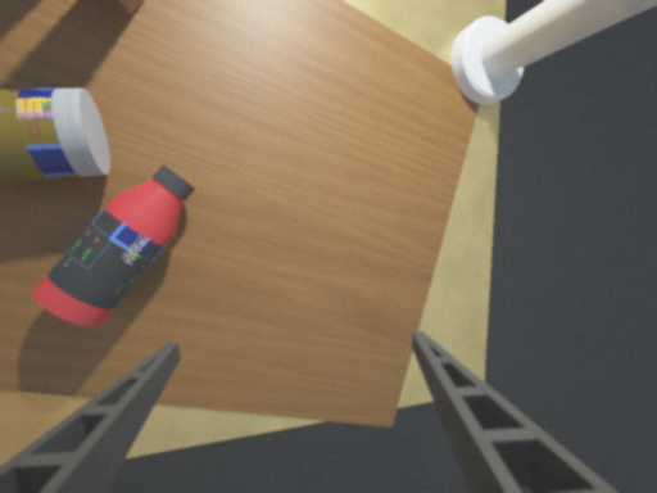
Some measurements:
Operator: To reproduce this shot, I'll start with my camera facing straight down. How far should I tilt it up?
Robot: ~21°.
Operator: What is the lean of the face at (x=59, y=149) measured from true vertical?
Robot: ~57°.
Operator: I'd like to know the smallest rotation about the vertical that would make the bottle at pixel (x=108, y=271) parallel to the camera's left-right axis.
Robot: ~52°.
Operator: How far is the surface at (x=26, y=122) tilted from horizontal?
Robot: ~1°.
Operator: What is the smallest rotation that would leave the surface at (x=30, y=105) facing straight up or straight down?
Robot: ~23°.
